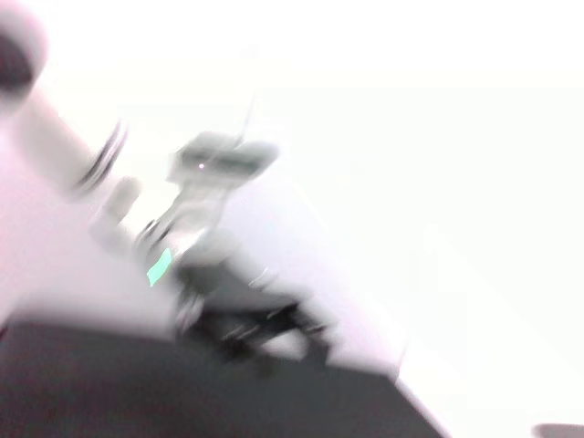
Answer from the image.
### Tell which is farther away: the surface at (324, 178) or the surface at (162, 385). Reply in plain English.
That's the surface at (324, 178).

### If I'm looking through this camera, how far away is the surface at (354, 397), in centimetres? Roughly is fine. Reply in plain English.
I'd estimate 89 cm.

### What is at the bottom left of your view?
A dark, flat surface

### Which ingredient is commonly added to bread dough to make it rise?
Yeast

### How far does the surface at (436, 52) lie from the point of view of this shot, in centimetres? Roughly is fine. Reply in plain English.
The depth is 86 cm.

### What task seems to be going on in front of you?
No clear task can be made out, as the view is blurry and just shows a robot arm reaching down near a dark surface.

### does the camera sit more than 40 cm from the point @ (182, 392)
Yes

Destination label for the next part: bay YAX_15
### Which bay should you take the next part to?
The next part should go to bay YAX_15.

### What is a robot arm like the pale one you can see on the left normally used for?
It is normally used for moving and handling objects automatically.

